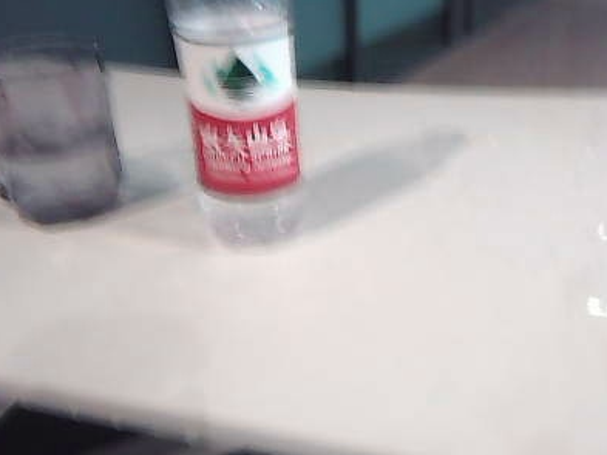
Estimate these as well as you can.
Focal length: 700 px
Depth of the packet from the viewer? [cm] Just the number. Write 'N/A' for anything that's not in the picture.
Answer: N/A
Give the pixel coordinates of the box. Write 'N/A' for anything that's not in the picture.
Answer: N/A
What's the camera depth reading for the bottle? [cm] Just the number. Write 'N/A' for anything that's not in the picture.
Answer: 36.2
